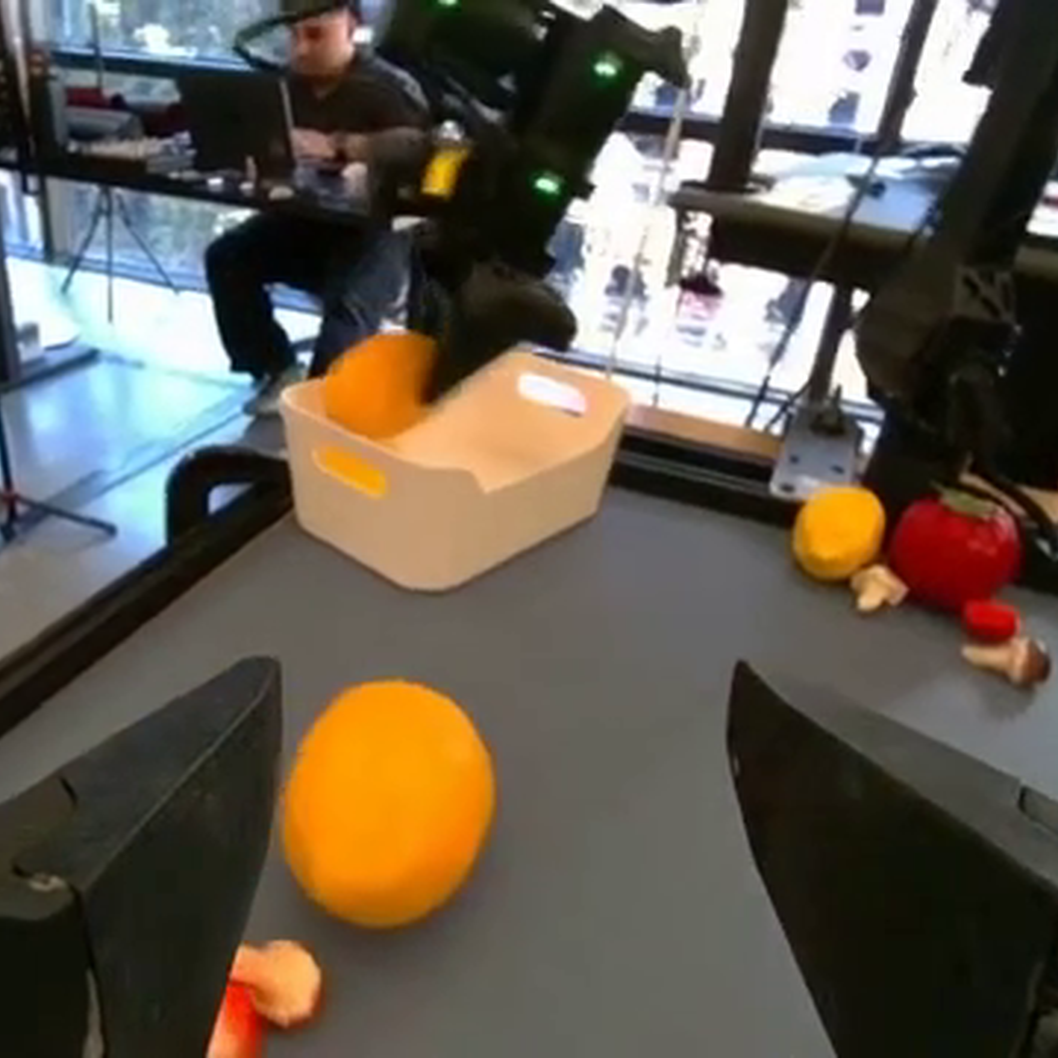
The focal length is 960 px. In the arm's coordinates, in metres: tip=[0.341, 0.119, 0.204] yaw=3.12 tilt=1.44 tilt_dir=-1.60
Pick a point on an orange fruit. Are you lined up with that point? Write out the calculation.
Orange fruit: at (392, 774)
Where the gripper would land if lowered vertically: below the picture
Error right in the picture ≈ -0.010 m
Error up in the picture ≈ 0.155 m
Picture right, in the arm's axes = (cos(yaw), sin(yaw)) = (cos(3.12), sin(3.12)) = (-1.000, 0.022)
Picture up, in the arm's axes = (-sin(yaw), cos(yaw)) = (-0.022, -1.000)
Move = error right * picture right + error up * picture up = -0.010 * (-1.000, 0.022) + 0.155 * (-0.022, -1.000) = (0.007, -0.155) m
New position = tip + move = (0.341, 0.119) + (0.007, -0.155) = (0.348, -0.036) m
Length of the move = sqrt(0.007^2 + (-0.155)^2) = 0.155 m
Lined up (within 0.02 m)? 0.155 >= 0.02, so no
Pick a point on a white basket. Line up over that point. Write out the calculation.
White basket: at (436, 501)
Where the gripper would land if lowered vertically: below the picture
Error right in the picture ≈ 0.005 m
Error up in the picture ≈ 0.363 m
Picture right, in the arm's axes = (cos(yaw), sin(yaw)) = (cos(3.12), sin(3.12)) = (-1.000, 0.022)
Picture up, in the arm's axes = (-sin(yaw), cos(yaw)) = (-0.022, -1.000)
Move = error right * picture right + error up * picture up = 0.005 * (-1.000, 0.022) + 0.363 * (-0.022, -1.000) = (-0.013, -0.363) m
New position = tip + move = (0.341, 0.119) + (-0.013, -0.363) = (0.328, -0.244) m
Length of the move = sqrt((-0.013)^2 + (-0.363)^2) = 0.363 m
Lined up before the move (within 0.02 m)? 0.363 >= 0.02, so no
